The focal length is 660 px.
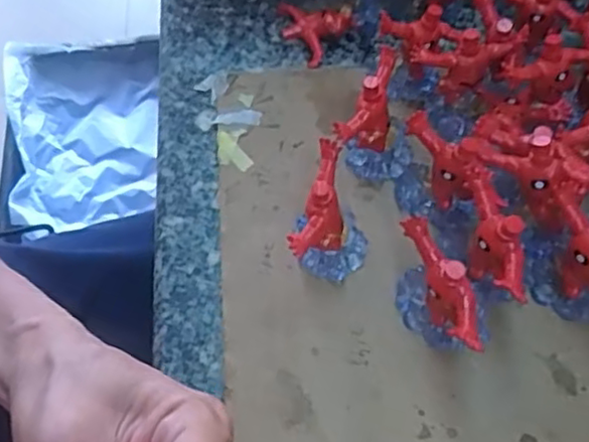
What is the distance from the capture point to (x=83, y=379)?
0.212 meters

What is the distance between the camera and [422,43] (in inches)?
12.95

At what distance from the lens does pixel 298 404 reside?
272 mm

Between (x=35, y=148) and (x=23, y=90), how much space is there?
0.358 feet

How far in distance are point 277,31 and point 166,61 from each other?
0.069 meters

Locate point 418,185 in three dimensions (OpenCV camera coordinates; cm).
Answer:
(5.6, -1.8, 32.1)

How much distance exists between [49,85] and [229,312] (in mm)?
921

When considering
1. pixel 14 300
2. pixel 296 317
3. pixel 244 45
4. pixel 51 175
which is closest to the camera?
pixel 14 300

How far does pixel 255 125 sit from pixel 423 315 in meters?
0.126

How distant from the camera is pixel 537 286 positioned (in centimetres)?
30.1

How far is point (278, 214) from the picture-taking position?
31.7cm

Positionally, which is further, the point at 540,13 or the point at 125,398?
the point at 540,13

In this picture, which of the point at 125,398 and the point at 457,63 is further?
the point at 457,63

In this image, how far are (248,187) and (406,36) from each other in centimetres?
10.7

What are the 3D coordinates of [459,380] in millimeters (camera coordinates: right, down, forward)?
(63, 61, 281)

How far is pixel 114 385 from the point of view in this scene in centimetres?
21.4

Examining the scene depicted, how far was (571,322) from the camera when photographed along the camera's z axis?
0.297 metres

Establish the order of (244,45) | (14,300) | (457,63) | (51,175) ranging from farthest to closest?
1. (51,175)
2. (244,45)
3. (457,63)
4. (14,300)

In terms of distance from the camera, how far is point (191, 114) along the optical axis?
0.349 meters

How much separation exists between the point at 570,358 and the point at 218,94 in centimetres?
20.4

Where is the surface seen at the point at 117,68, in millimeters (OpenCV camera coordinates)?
(-313, -269, 1107)

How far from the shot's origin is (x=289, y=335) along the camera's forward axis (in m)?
0.286
